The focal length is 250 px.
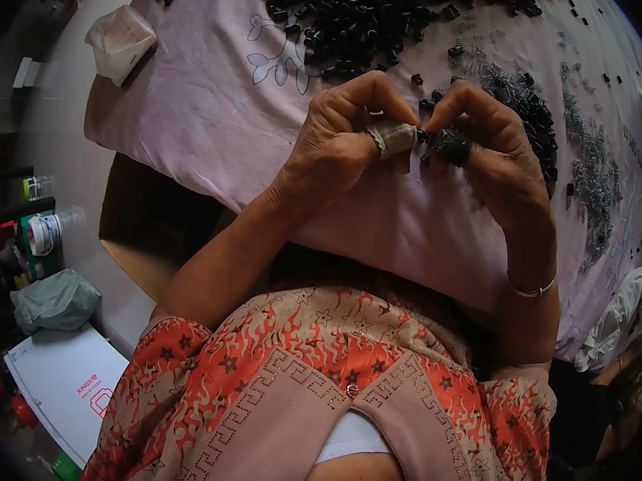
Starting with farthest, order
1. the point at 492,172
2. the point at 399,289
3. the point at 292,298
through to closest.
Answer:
1. the point at 399,289
2. the point at 292,298
3. the point at 492,172

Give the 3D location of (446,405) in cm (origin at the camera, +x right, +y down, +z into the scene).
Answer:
(10.1, 13.4, 14.7)

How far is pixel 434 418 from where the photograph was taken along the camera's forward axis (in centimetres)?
13.1

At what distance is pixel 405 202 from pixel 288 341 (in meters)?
0.161

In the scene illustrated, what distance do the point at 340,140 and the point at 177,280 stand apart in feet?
0.686

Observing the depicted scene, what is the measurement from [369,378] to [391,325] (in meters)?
0.068

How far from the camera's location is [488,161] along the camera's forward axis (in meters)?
0.127

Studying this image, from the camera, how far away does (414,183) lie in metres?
0.210

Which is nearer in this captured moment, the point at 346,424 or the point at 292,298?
the point at 346,424

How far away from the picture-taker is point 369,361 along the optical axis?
167 mm

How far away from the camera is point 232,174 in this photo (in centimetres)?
23.3

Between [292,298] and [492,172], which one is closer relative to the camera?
[492,172]

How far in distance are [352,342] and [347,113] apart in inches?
6.58

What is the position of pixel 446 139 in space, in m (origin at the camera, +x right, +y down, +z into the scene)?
(0.082, -0.065, 0.135)

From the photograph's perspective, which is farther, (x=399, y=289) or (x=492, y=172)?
(x=399, y=289)

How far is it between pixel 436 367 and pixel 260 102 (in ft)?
0.968

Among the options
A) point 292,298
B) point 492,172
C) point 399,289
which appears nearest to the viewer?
point 492,172

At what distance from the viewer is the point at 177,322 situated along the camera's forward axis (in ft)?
0.614

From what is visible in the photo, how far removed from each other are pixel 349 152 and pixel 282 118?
0.105 meters

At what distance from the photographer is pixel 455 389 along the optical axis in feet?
0.515

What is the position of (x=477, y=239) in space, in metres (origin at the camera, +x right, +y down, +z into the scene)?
(0.161, 0.000, 0.217)

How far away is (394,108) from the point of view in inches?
5.59

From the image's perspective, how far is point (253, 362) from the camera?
0.161m
